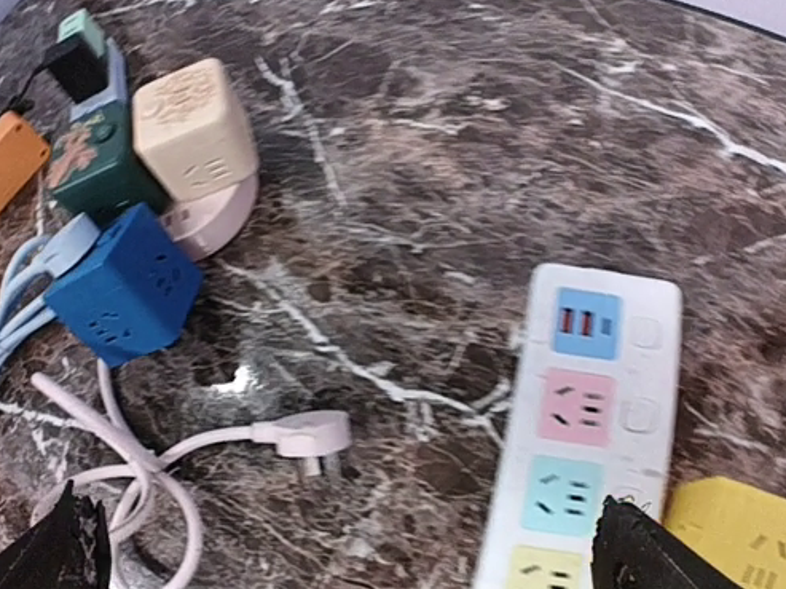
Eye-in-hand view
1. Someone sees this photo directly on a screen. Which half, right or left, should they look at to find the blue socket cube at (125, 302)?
Left
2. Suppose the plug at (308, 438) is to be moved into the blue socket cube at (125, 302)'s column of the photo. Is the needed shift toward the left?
Yes
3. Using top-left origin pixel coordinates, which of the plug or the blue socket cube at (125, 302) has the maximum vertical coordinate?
The plug
